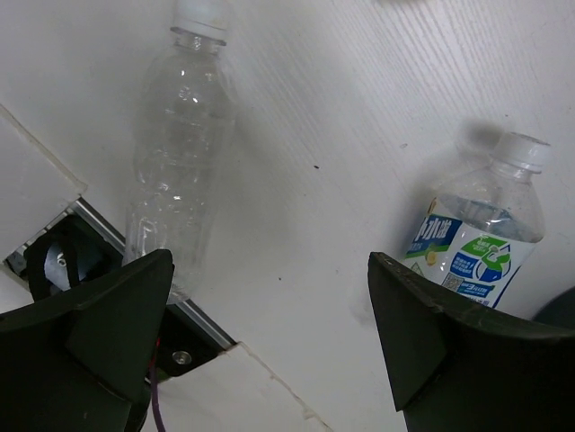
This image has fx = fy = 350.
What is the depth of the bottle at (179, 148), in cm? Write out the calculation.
True span ≈ 6.8 cm
Edges: (135, 139), (222, 157)
Span in the image = sqrt((222 - 135)^2 + (157 - 139)^2) = 89 px
Depth = focal length * true span / span in the image = 350 * 6.8 / 89 = 26.7 cm
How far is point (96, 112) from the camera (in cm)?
25.9
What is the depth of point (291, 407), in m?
0.41
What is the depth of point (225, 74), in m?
0.24
